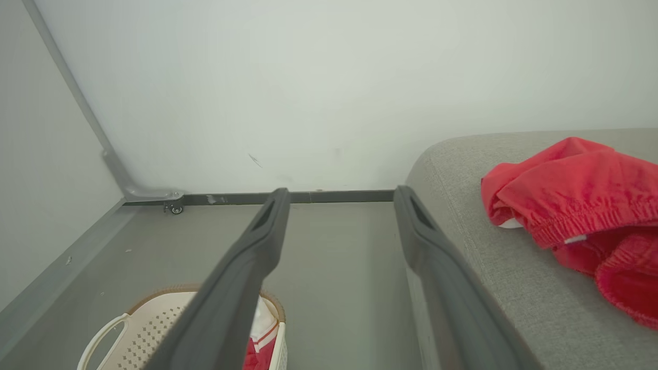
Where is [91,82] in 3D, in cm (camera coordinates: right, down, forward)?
(-71.0, -30.7, 75.7)

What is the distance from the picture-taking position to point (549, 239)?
0.201 m

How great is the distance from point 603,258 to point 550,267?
45 mm

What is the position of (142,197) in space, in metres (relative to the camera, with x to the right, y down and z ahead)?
(-0.657, 0.043, 0.917)

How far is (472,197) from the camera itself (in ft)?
1.135

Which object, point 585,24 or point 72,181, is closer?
point 585,24

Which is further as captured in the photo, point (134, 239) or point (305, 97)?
point (134, 239)

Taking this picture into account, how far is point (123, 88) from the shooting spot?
76.2 cm

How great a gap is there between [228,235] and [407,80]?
0.696m

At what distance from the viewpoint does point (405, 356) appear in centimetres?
51.8

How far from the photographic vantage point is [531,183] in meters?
0.221

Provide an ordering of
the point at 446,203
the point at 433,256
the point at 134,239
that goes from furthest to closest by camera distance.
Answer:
the point at 134,239, the point at 446,203, the point at 433,256

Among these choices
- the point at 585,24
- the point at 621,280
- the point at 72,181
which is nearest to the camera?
the point at 621,280

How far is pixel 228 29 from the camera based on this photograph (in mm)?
653

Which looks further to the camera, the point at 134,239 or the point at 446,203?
the point at 134,239

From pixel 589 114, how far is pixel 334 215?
0.759 metres

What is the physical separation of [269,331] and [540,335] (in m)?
0.371

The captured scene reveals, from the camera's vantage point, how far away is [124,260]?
0.786 m

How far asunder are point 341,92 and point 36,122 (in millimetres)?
816

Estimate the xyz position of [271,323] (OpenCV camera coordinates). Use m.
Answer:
(-0.097, 0.235, 0.444)

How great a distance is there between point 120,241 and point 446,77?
3.631 ft

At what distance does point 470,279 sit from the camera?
7.0cm

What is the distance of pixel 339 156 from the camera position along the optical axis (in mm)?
832
